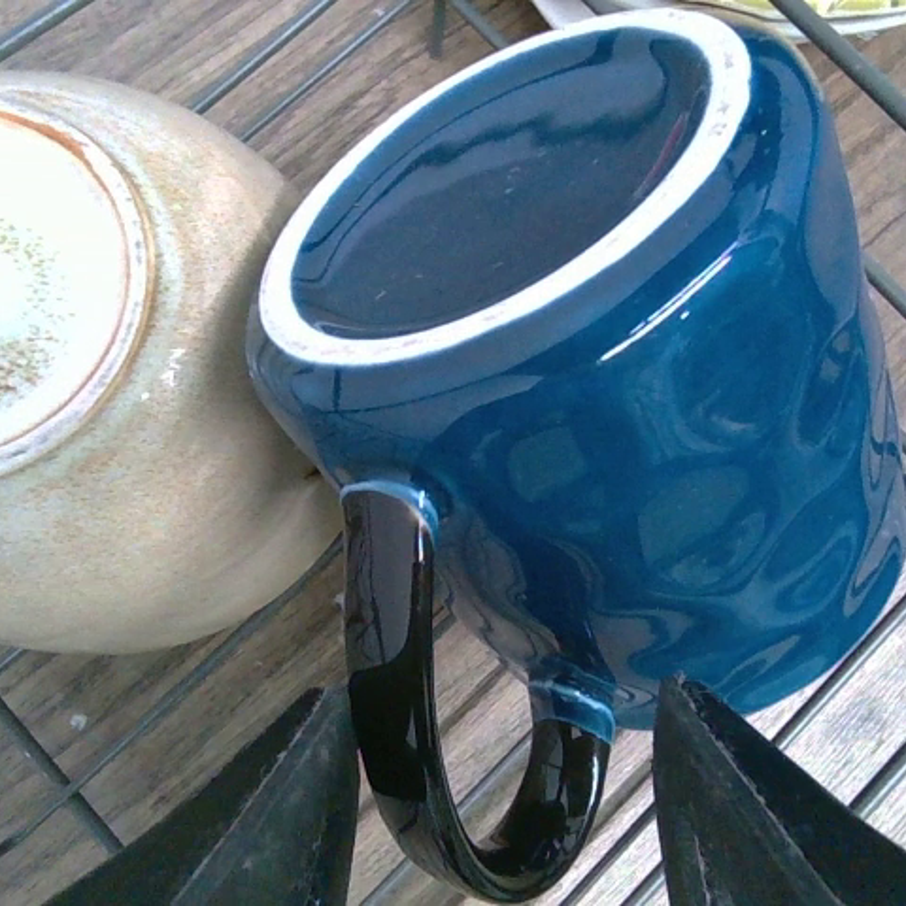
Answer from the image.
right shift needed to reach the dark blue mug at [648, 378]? Yes
